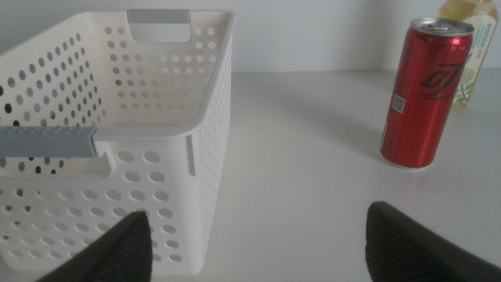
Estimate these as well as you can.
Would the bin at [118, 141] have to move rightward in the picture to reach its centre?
yes

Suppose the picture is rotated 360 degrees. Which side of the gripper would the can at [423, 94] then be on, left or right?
right

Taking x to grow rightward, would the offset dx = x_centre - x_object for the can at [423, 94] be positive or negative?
negative

